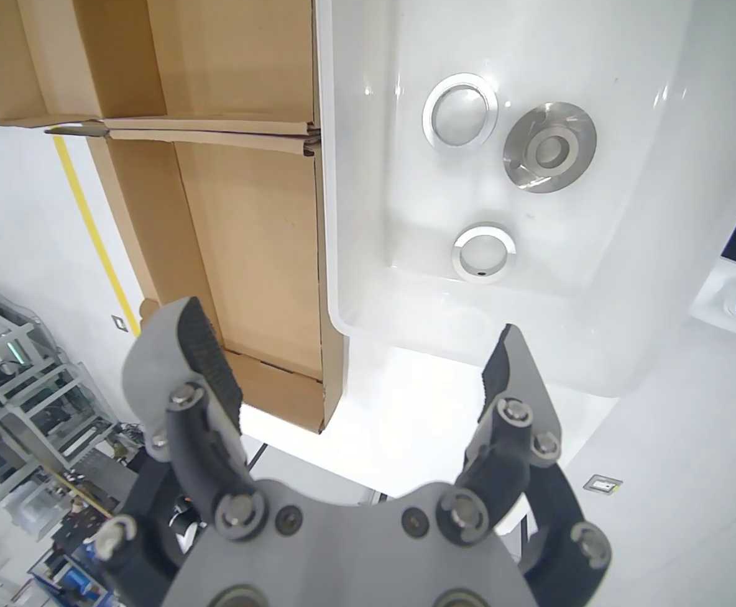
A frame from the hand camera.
**Question:** Along the viewing direction, how far away is the surface at x=109, y=282?
**Answer:** 1.77 meters

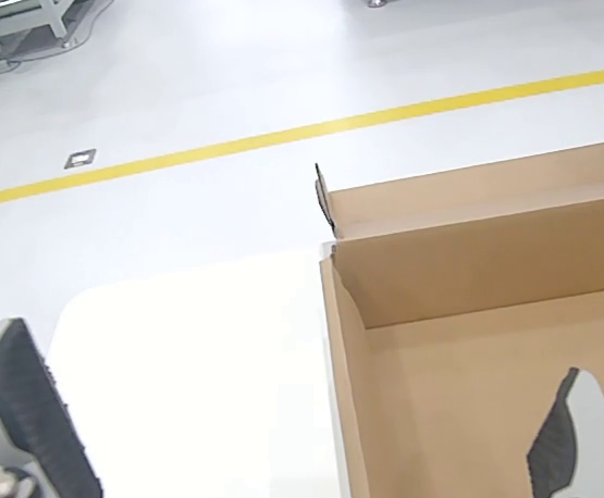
**Question:** Along the viewing direction, how far away is the surface at x=402, y=57?
**Answer:** 2.40 meters

